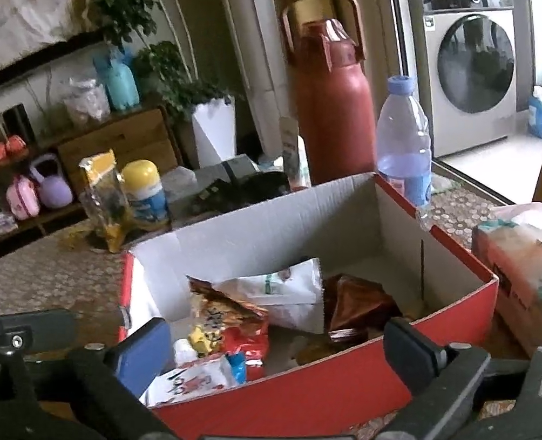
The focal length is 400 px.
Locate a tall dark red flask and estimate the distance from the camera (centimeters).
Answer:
(330, 105), 47.4 centimeters

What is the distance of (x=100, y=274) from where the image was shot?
56.7 centimetres

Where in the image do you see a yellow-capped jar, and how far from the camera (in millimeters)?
[145,191], 599 millimeters

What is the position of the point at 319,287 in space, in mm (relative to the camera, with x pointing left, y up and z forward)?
(-44, -62, 366)

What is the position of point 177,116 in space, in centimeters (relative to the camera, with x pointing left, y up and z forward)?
(39.5, 44.1, 165.2)

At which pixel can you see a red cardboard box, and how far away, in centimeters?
(336, 386), 24.3 centimeters

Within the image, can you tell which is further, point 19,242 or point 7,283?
point 19,242

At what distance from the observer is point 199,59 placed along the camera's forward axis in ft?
5.688

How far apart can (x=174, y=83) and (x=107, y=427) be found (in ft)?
6.015

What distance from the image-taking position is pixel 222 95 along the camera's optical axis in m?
1.700

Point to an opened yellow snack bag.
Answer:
(104, 197)

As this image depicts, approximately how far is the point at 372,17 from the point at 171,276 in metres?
1.348

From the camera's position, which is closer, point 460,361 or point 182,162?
point 460,361

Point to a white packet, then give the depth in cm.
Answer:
[282, 289], 36.3 cm

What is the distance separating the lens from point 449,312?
238 mm

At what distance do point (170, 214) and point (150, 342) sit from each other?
545mm

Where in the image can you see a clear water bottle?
(402, 137)

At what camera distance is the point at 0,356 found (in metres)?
0.075

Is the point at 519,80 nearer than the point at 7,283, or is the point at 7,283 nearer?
the point at 7,283

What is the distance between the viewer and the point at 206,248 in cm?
41.4

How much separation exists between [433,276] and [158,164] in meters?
1.581

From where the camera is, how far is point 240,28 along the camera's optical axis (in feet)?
5.234

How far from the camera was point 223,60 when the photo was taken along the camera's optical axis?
1769 mm
